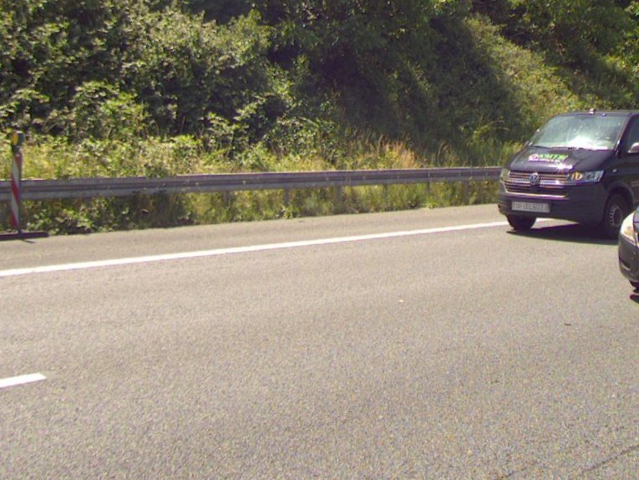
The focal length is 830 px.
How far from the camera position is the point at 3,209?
1238 cm

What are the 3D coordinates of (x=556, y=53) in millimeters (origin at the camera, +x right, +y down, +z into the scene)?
(9476, -7132, 32388)

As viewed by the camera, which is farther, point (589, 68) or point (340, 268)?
point (589, 68)

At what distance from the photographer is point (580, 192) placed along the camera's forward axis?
12.1 m

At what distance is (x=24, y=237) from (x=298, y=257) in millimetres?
4272

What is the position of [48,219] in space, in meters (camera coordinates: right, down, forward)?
(-4.12, -0.31, 12.71)

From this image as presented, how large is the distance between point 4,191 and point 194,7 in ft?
39.2

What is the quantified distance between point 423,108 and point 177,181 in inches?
475

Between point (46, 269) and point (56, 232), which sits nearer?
point (46, 269)

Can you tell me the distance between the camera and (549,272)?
9.12 m

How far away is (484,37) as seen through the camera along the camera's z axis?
30951 mm

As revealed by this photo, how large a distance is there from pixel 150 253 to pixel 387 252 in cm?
296

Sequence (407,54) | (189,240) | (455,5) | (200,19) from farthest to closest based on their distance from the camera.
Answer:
1. (455,5)
2. (407,54)
3. (200,19)
4. (189,240)

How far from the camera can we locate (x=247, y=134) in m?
18.4

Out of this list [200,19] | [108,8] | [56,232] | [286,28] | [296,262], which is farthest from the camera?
[286,28]

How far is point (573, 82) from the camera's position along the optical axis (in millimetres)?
30689

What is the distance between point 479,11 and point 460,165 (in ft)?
51.1

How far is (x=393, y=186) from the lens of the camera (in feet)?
57.1

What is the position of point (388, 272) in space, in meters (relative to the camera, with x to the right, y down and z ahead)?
(0.76, 0.33, 9.15)

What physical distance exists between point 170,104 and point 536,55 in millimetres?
18350

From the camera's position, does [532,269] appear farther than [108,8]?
No

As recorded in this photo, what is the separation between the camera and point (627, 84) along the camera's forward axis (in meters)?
32.7

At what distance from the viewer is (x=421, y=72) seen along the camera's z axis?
85.7ft
